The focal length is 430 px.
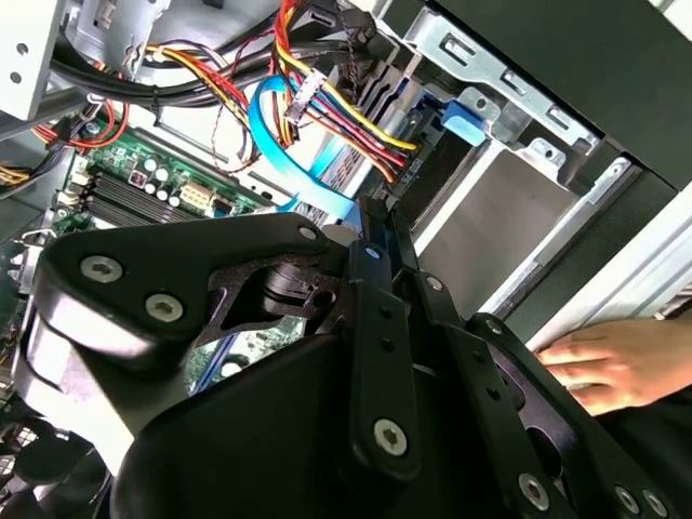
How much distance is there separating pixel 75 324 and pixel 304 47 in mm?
196

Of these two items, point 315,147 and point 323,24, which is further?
point 315,147

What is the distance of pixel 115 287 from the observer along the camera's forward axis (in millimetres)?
69

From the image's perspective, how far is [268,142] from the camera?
6.02 inches

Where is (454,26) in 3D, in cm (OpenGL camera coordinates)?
(3.5, 7.4, -13.5)

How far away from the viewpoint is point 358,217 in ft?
0.490

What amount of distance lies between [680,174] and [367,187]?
4.71 inches

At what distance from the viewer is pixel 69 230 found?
1.060ft

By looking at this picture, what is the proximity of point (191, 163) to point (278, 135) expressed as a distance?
9.4cm

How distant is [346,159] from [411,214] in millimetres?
54

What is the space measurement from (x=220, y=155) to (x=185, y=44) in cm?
7.7

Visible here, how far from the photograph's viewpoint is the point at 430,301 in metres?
0.118

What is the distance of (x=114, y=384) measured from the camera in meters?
0.066

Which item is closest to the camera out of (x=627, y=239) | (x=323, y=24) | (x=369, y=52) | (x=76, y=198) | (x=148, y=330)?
(x=148, y=330)

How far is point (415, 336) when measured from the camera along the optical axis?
0.368ft

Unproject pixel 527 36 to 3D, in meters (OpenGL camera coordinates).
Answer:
(0.058, 0.070, -0.134)

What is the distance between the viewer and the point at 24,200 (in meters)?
0.321

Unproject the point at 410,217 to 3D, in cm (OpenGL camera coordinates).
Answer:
(2.8, 1.7, -18.5)

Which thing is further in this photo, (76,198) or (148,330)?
(76,198)

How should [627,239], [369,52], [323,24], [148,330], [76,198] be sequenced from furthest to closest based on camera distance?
[76,198], [369,52], [323,24], [627,239], [148,330]

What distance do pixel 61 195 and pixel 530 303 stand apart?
30.3 cm

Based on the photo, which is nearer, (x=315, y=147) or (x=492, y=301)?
(x=492, y=301)

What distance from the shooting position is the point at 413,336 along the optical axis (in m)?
0.113
